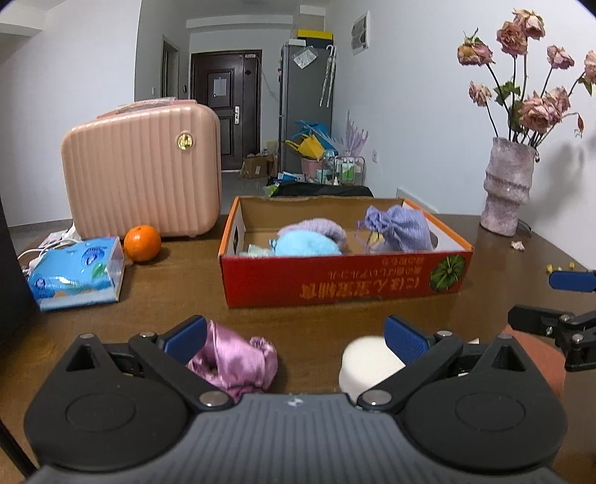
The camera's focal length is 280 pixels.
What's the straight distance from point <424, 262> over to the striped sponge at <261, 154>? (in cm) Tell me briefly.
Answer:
I don't see a striped sponge.
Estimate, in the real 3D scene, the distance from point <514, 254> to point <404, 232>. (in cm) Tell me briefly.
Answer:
The distance from point <514, 254> to point <404, 232> is 37.4 centimetres.
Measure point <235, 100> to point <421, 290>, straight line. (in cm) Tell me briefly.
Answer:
The straight-line distance between point <235, 100> and point <421, 290> is 461.3 centimetres.
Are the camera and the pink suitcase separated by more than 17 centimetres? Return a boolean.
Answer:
true
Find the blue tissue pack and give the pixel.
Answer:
<76, 272>
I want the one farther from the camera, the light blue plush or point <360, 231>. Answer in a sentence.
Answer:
Measured from the camera, the farther of the light blue plush and point <360, 231> is point <360, 231>.
